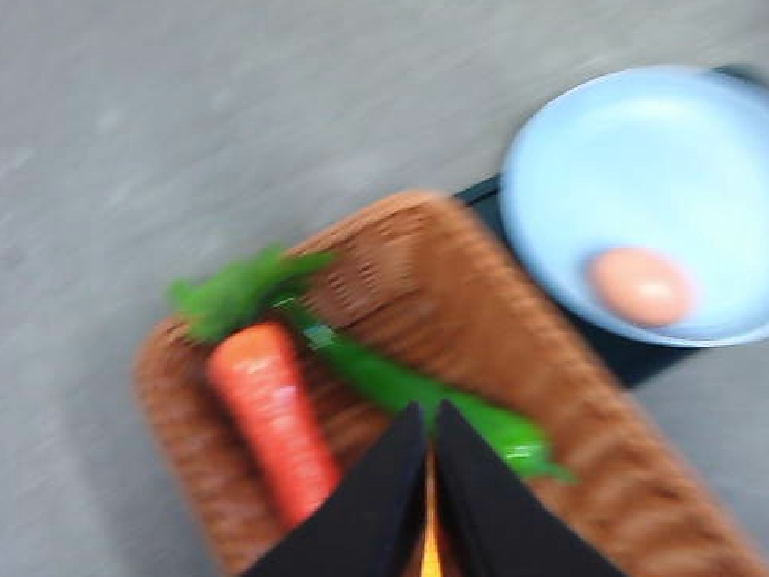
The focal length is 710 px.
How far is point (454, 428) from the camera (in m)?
0.114
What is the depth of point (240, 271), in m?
0.390
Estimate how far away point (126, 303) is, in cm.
46.2
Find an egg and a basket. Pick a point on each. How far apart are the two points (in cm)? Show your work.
Egg: pixel (645, 287), depth ≈ 41.2 cm
Basket: pixel (424, 286), depth ≈ 44.2 cm
Offset across the image ≈ 12.8 cm
Depth offset = 44.2 − 41.2 = 3.0 cm
Distance = √(offset across the image² + depth offset²) = √(12.8² + 3.0²) = 13.1 cm
